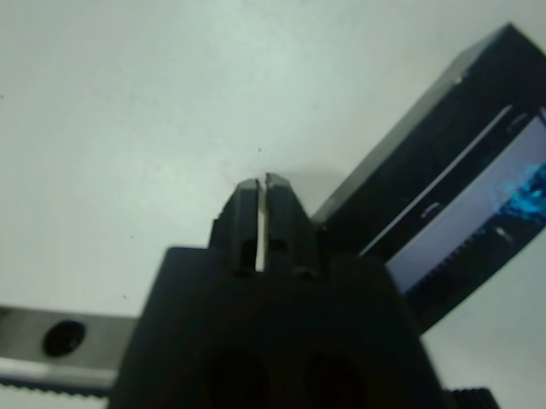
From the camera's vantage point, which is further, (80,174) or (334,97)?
(80,174)

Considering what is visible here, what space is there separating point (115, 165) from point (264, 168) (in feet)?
0.253

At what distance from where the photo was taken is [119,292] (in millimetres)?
143

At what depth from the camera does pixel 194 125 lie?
0.117 m

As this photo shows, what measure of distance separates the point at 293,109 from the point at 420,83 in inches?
1.94

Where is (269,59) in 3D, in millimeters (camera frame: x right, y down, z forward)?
(5, -62, 106)

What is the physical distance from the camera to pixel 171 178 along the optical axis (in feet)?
0.407

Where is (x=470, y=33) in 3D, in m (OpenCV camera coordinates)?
(0.080, -0.065, 0.091)

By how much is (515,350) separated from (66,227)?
234 mm

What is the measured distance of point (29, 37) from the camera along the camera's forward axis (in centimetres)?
12.5

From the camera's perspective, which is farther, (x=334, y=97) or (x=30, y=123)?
(x=30, y=123)

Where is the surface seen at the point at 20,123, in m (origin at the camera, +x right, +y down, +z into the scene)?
(-0.129, -0.045, 0.135)

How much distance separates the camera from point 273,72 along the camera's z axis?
0.350ft

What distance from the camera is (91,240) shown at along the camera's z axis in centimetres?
14.0

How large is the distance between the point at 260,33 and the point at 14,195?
162 millimetres

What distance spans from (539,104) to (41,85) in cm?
20.9

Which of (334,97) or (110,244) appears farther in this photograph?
(110,244)

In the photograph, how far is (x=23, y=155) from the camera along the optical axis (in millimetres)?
138

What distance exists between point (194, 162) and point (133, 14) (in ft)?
0.234

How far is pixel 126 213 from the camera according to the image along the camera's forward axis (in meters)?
0.133

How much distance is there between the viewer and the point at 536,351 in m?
0.107
